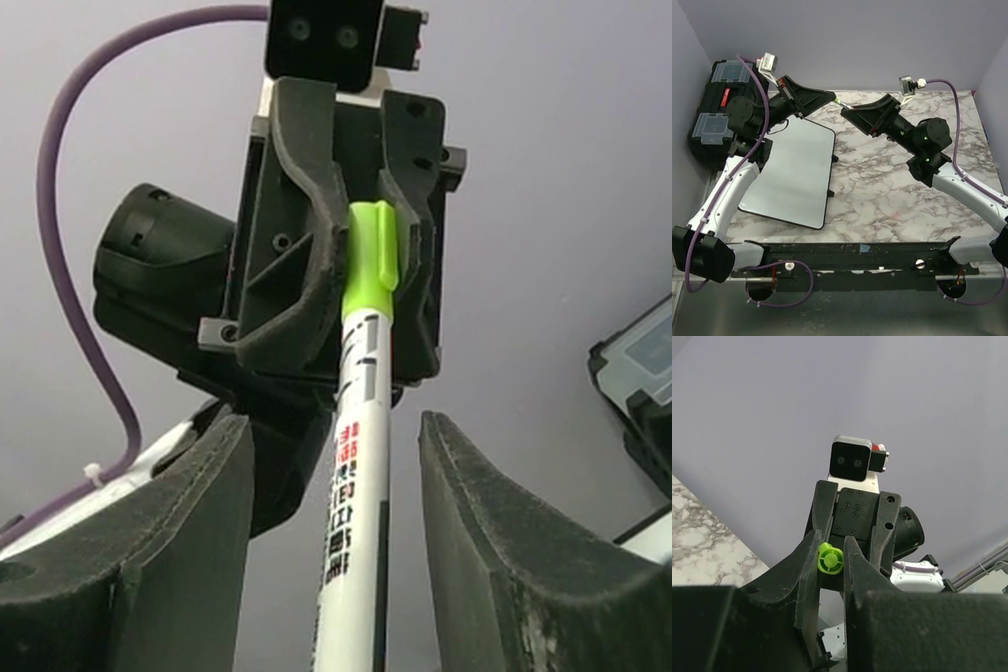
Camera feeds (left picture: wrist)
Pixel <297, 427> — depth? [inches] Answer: Approximately 13.1 inches.
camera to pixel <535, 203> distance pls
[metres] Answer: Maybe 0.671 metres.
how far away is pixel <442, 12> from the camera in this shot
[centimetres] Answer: It's about 63.6 centimetres away.
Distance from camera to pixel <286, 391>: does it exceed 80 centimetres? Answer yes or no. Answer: no
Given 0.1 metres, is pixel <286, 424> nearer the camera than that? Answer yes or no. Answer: no
